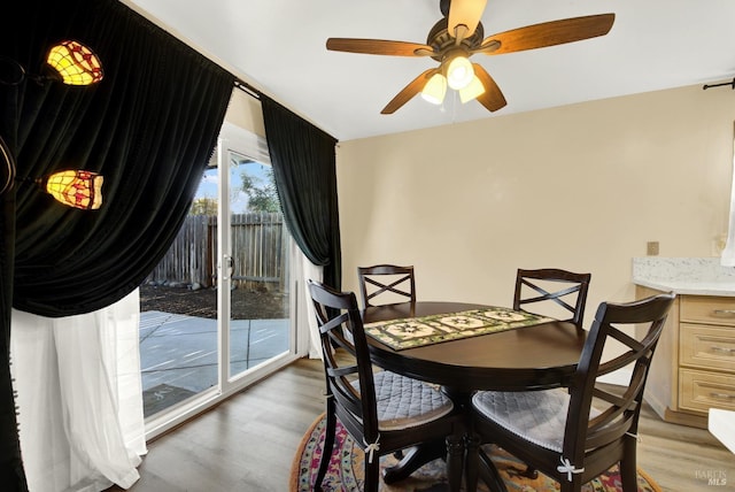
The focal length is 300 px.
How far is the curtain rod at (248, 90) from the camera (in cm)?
226.8
